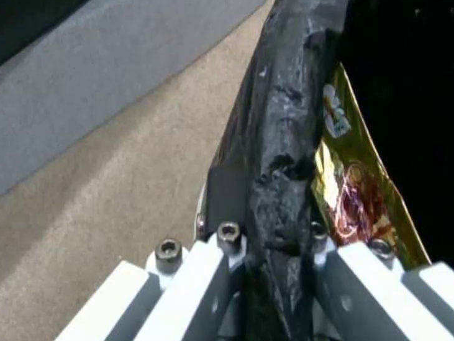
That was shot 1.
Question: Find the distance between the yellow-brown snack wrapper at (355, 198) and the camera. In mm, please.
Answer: around 223 mm

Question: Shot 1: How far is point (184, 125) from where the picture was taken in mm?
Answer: around 577 mm

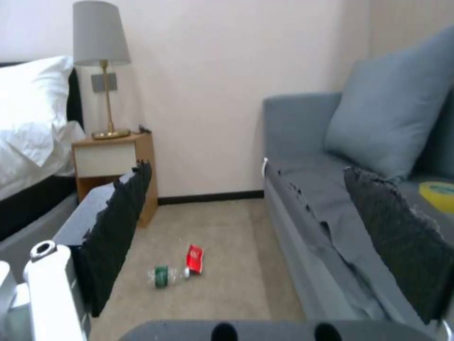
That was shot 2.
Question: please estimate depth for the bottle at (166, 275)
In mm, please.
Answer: around 1003 mm

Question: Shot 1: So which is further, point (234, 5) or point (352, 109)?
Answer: point (234, 5)

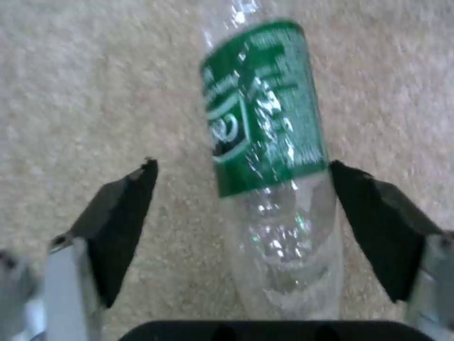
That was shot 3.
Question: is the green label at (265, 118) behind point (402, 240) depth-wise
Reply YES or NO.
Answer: YES

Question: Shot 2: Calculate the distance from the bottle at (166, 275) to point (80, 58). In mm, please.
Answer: around 1053 mm

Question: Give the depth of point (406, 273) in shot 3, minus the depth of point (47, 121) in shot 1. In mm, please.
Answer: -372 mm

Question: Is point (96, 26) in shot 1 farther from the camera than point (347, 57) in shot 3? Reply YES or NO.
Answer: YES

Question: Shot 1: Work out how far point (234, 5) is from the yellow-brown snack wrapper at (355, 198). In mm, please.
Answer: around 524 mm

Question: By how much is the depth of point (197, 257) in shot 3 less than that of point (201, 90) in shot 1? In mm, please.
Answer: 476 mm

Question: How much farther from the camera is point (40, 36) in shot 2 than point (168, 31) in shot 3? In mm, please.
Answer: 1440 mm

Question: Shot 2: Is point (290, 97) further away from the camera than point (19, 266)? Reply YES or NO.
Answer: YES

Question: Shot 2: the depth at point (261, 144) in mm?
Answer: around 1746 mm

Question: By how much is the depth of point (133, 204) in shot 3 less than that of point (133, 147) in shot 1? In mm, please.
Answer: 441 mm

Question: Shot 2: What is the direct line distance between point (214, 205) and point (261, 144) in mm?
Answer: around 495 mm

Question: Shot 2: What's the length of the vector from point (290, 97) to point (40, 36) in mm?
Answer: around 1767 mm

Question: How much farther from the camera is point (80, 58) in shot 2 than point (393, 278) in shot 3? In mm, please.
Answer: 1220 mm

